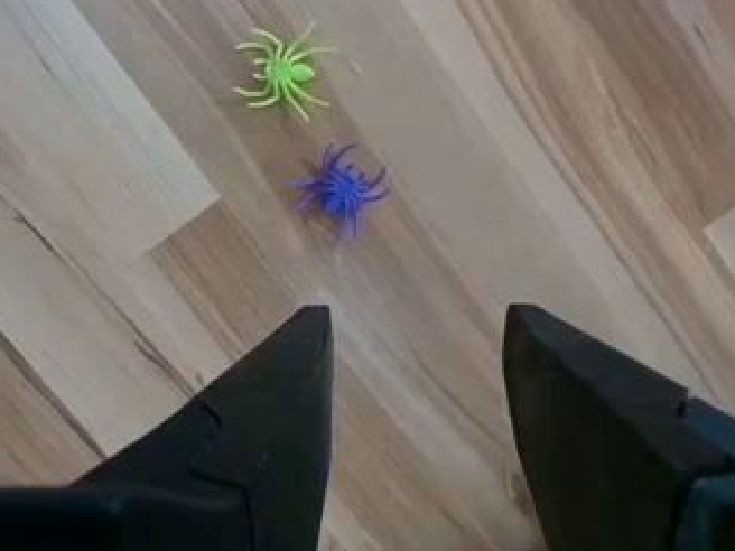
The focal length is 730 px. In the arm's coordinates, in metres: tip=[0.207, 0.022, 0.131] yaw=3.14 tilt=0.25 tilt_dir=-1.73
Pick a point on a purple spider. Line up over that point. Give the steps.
Purple spider: pixel (341, 187)
Going straight down, the gripper lands at: (373, 219)
Offset right in the image ≈ -0.011 m
Offset up in the image ≈ 0.012 m
Image right, in the arm's axes = (cos(yaw), sin(yaw)) = (cos(3.14), sin(3.14)) = (-1.000, 0.002)
Image up, in the arm's axes = (-sin(yaw), cos(yaw)) = (-0.002, -1.000)
Move = offset right * image right + offset up * image up = -0.011 * (-1.000, 0.002) + 0.012 * (-0.002, -1.000) = (0.011, -0.012) m
Target = tip + move = (0.207, 0.022) + (0.011, -0.012) = (0.218, 0.010) m
Distance to move = sqrt(0.011^2 + (-0.012)^2) = 0.016 m
Lined up before moving (within 0.02 m)? 0.016 < 0.02, so yes
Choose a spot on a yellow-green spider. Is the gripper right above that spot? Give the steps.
Yellow-green spider: pixel (283, 72)
Going straight down, the gripper lands at: (373, 219)
Offset right in the image ≈ -0.030 m
Offset up in the image ≈ 0.051 m
Image right, in the arm's axes = (cos(yaw), sin(yaw)) = (cos(3.14), sin(3.14)) = (-1.000, 0.002)
Image up, in the arm's axes = (-sin(yaw), cos(yaw)) = (-0.002, -1.000)
Move = offset right * image right + offset up * image up = -0.030 * (-1.000, 0.002) + 0.051 * (-0.002, -1.000) = (0.030, -0.051) m
Target = tip + move = (0.207, 0.022) + (0.030, -0.051) = (0.237, -0.029) m
Distance to move = sqrt(0.030^2 + (-0.051)^2) = 0.059 m
Lined up (within 0.02 m)? 0.059 >= 0.02, so no
